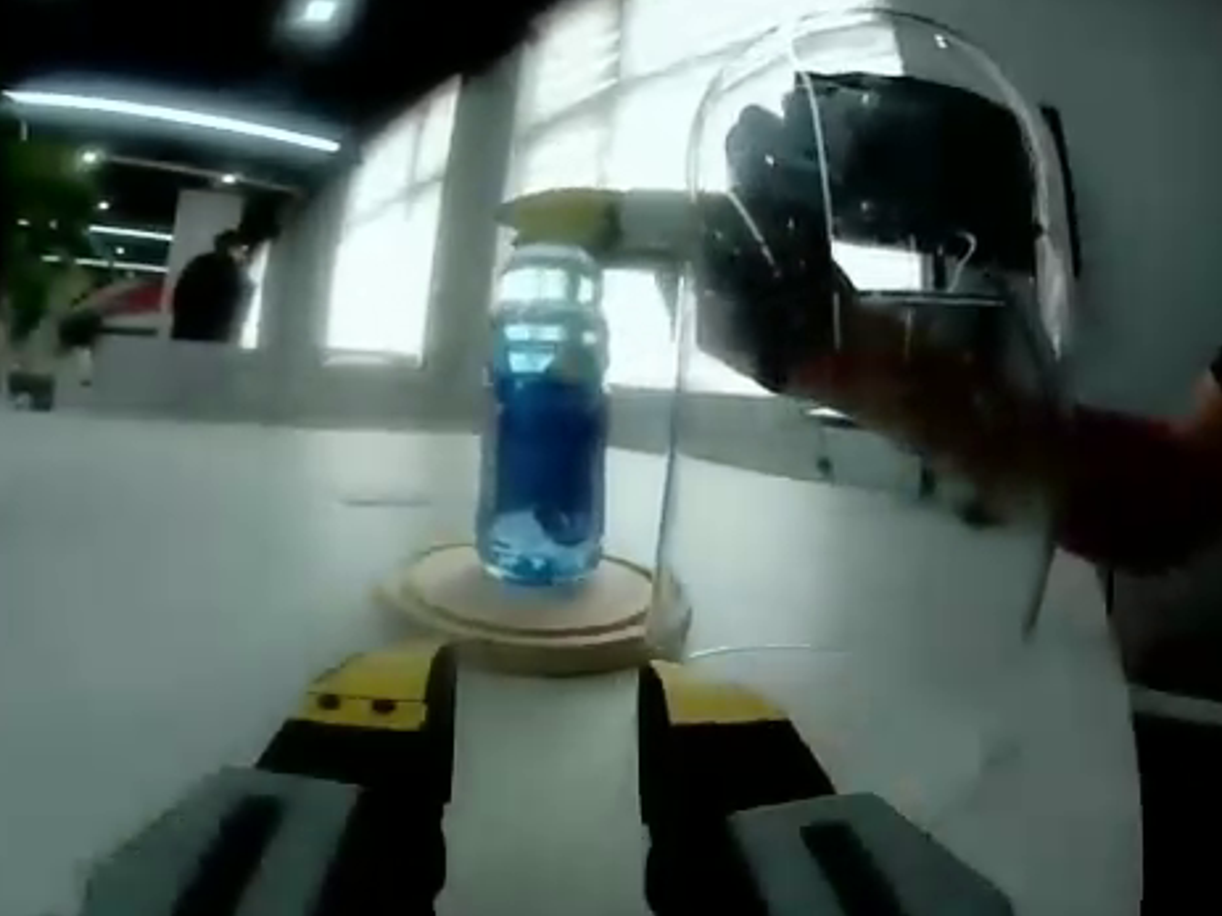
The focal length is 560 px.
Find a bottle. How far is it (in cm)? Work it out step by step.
Location: (547, 402)
Opposite edges: (489, 413), (605, 416)
Apparent size = √((605 - 489)² + (416 - 413)²) = 116 px
Physical size ≈ 6.1 cm
Depth = focal length · physical size / apparent size = 560 · 6.1 / 116 = 29.4 cm
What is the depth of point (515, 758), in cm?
16.6
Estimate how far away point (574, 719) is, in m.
0.197
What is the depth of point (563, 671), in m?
0.231
